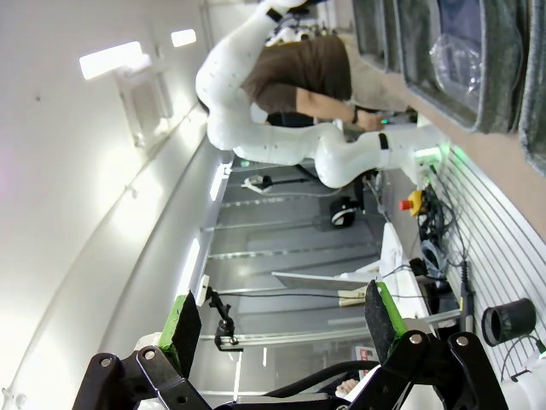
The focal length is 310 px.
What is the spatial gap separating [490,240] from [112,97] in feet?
8.97

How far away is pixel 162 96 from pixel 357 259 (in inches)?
125.21

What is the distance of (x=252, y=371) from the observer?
9.911ft

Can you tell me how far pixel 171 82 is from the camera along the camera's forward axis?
343.1 centimetres

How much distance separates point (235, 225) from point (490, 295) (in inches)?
161.93

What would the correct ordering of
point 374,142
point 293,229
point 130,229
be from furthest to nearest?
point 293,229
point 130,229
point 374,142

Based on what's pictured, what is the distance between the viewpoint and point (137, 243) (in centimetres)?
259.1

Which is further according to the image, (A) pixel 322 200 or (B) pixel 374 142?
(A) pixel 322 200

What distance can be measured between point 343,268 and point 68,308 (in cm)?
324.8

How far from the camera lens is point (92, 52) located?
2016mm

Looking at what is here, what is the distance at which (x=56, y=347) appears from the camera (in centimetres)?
152.4

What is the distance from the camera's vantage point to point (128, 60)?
2.52 m

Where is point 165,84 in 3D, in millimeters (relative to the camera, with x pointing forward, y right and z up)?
(3257, -1214, 1476)

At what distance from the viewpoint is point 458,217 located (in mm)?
783

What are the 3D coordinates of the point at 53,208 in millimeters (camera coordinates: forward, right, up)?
(1665, -1391, 28)

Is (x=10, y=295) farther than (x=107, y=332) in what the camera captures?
No

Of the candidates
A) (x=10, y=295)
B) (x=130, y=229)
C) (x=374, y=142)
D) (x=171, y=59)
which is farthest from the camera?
(x=171, y=59)

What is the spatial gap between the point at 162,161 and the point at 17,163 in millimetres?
1799

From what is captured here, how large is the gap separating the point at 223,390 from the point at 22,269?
235.2 cm

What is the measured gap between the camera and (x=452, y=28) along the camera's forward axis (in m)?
0.41

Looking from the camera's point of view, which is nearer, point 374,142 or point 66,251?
point 374,142

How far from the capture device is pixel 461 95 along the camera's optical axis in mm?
449

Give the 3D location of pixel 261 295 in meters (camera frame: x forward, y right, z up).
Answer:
(3.927, -0.116, -1.051)
